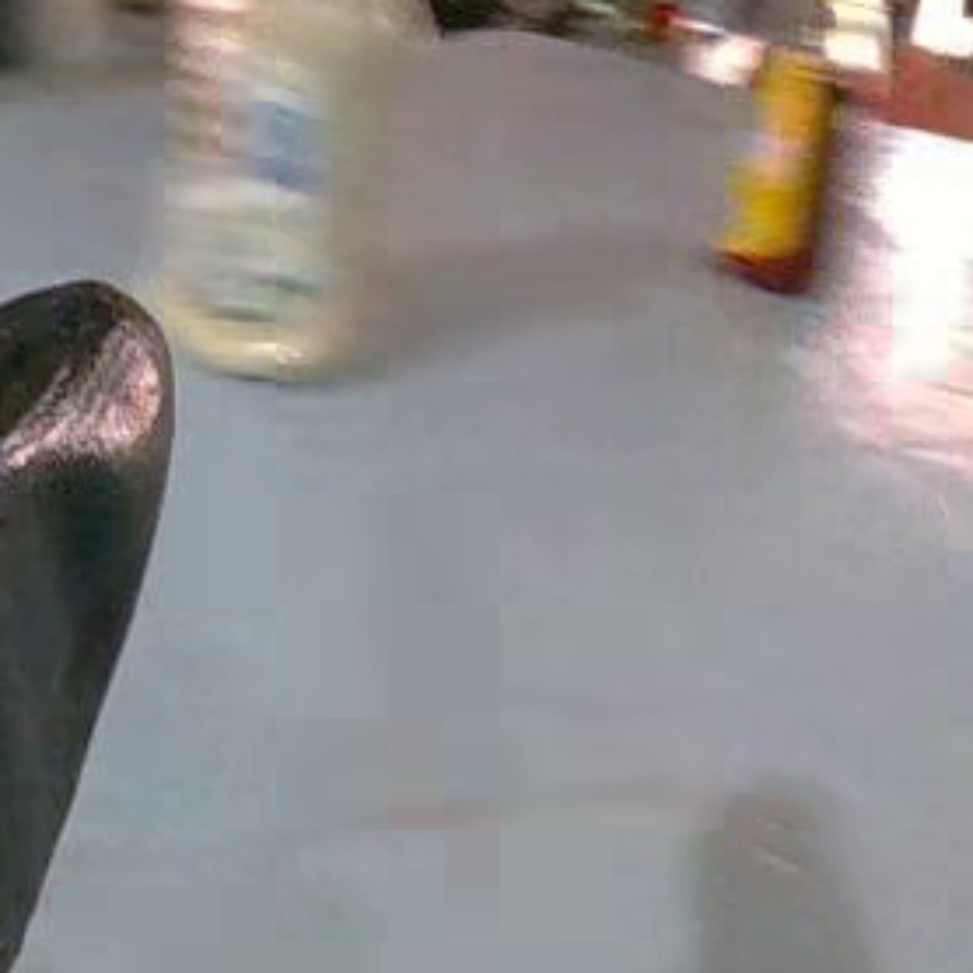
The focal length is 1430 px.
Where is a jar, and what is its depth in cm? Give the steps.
Pixel: (264, 82)
Edges: (168, 59), (379, 110)
Apparent size = √((379 - 168)² + (110 - 59)²) = 217 px
Physical size ≈ 5.3 cm
Distance from the camera = focal length × physical size / apparent size = 1430 × 5.3 / 217 = 34.9 cm
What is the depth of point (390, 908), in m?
0.205
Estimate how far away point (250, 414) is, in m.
0.343
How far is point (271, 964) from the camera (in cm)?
19.1
